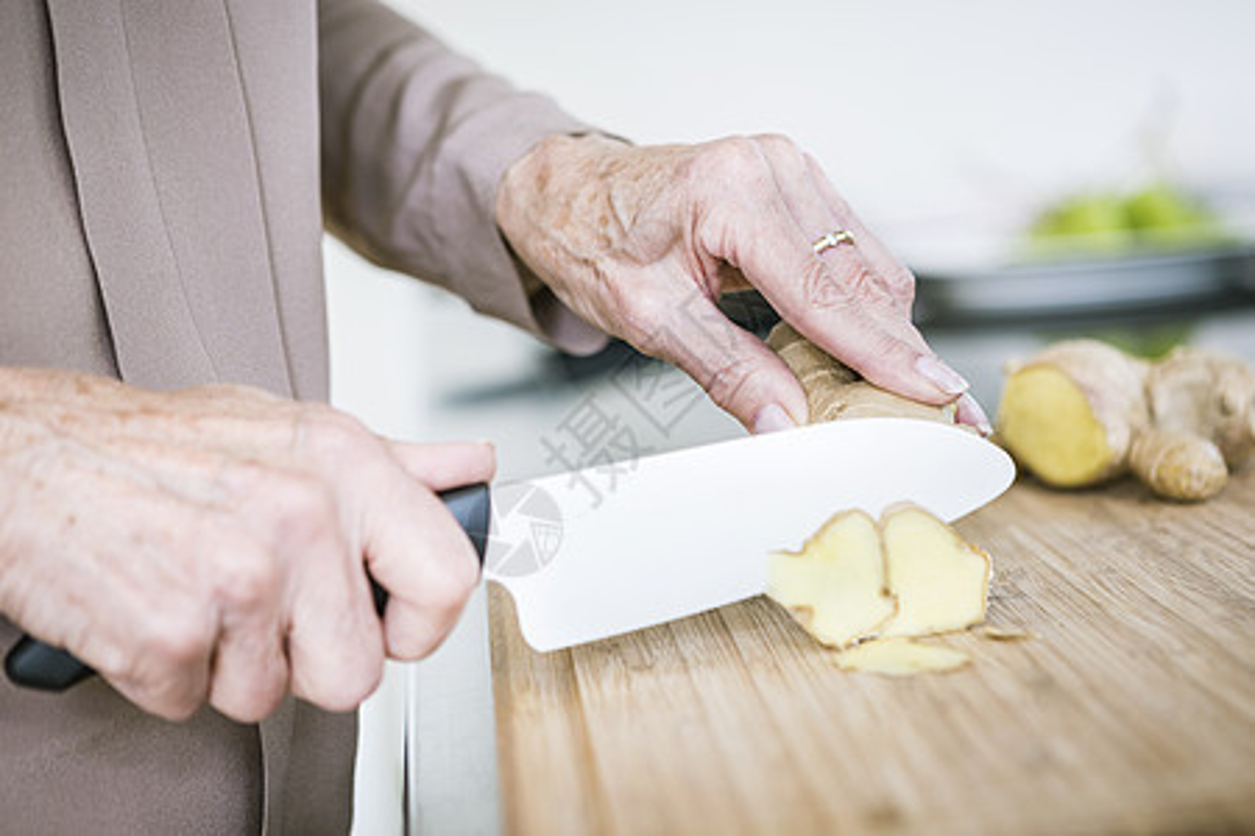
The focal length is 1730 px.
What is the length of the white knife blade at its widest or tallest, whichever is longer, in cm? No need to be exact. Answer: The length of the white knife blade is about 15 centimetres.
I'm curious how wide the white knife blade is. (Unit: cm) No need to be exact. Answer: From the image, the width of the white knife blade is estimated at 4 centimetres.
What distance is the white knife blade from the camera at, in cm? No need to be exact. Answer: The white knife blade is at a depth of 48 centimetres.
